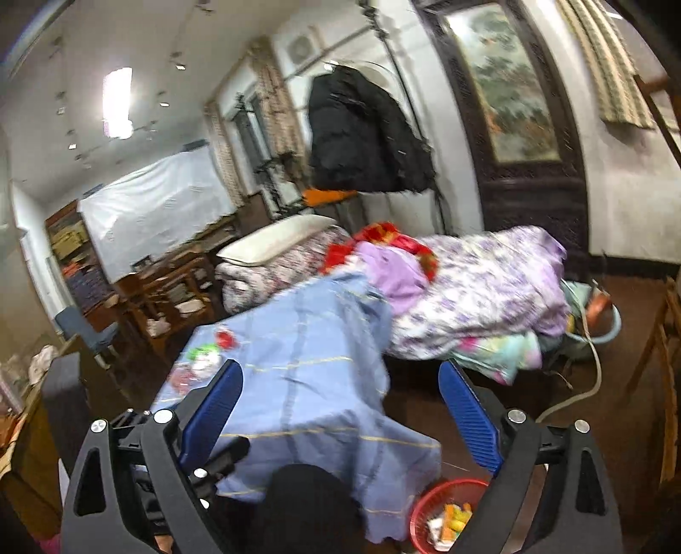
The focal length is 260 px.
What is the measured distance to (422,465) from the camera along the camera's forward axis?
434 millimetres

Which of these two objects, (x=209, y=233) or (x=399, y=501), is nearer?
(x=399, y=501)

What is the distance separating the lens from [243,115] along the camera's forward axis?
2.394 metres

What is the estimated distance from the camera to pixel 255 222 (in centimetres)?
310.7

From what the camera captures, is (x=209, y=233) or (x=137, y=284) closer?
(x=137, y=284)

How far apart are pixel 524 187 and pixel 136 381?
2.977m

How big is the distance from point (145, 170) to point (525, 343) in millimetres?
3903

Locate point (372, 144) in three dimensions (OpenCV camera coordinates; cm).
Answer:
(13.6, -66.9, 106.9)

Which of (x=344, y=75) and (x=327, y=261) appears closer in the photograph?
(x=344, y=75)

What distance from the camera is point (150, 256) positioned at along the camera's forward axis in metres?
2.287

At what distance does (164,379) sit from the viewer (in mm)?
1537

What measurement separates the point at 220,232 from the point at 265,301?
246.9cm

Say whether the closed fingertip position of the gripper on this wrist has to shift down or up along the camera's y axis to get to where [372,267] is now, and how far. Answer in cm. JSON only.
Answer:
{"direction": "up", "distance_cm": 11.3}

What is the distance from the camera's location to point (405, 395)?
35.95 inches

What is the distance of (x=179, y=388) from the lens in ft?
1.555

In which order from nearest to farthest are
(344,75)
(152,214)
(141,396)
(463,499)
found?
(463,499)
(344,75)
(141,396)
(152,214)

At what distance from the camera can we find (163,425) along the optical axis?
0.216ft

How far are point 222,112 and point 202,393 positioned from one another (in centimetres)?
358.4

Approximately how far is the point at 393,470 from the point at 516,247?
0.888 metres

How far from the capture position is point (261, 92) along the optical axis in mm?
1780

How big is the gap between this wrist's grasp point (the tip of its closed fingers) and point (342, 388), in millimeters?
280

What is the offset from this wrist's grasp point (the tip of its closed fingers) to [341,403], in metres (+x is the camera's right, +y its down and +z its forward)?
(-0.003, 0.128, 0.231)

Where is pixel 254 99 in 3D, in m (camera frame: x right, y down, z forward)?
(-0.895, -1.936, 2.033)

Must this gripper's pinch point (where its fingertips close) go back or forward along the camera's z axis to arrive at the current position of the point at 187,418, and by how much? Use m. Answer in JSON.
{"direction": "back", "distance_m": 0.054}

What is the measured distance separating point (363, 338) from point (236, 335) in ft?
1.147

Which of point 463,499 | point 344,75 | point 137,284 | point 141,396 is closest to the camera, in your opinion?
point 463,499

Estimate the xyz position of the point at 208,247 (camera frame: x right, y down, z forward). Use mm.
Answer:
(-1795, -577, 3157)
